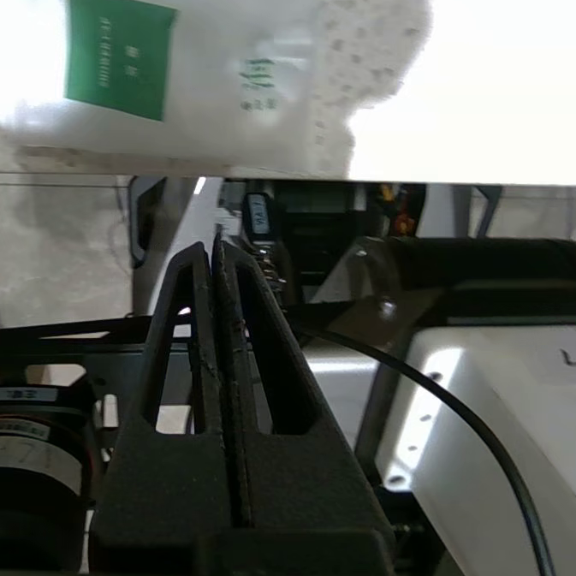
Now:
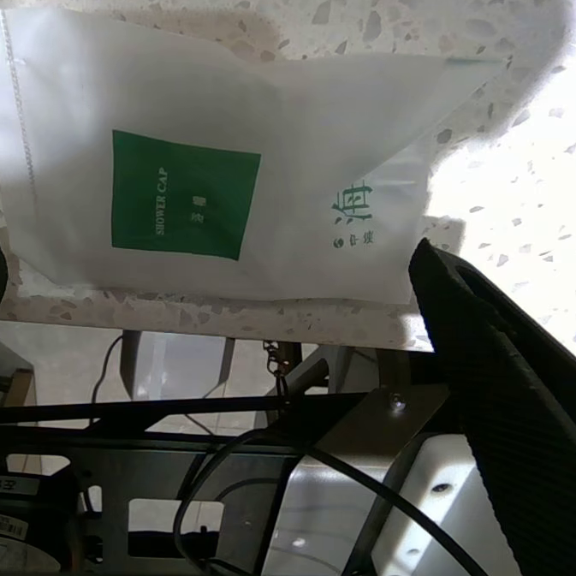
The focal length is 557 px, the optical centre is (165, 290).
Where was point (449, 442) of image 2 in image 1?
[438, 333]
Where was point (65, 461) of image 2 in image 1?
[80, 371]
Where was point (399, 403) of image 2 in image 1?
[389, 304]
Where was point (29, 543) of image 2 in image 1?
[51, 443]
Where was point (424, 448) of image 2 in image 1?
[415, 338]
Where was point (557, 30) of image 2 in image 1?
out of view
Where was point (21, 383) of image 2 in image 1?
hidden
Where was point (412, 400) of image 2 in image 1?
[400, 303]
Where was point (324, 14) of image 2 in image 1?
out of view
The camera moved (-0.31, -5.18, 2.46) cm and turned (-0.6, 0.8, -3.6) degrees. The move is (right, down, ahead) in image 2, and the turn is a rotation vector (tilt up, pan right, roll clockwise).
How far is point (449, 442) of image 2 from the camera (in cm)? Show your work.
Match in image 1: (438, 333)
Lens distortion: small
Without the rotation = (438, 333) rotated by (0.6, -0.8, 3.6) degrees = (425, 344)
Disparity in y = 344 − 442 = -98 px
Pixels from centre = 344 − 290 = 54 px
Depth = (focal length × move down − pixels from centre × move ahead) / disparity = (557 × (-5.18) − 54 × 2.46) / (-98) = (-2885.26 − 132.84) / (-98) = -3018.1 / (-98) = 30.8 cm
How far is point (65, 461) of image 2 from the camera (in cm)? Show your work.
Match in image 1: (80, 371)
Lens distortion: small
Without the rotation = (80, 371) rotated by (0.6, -0.8, 3.6) degrees = (67, 359)
Disparity in y = 359 − 461 = -102 px
Pixels from centre = 359 − 290 = 69 px
Depth = (focal length × move down − pixels from centre × move ahead) / disparity = (557 × (-5.18) − 69 × 2.46) / (-102) = (-2885.26 − 169.74) / (-102) = -3055 / (-102) = 30.0 cm
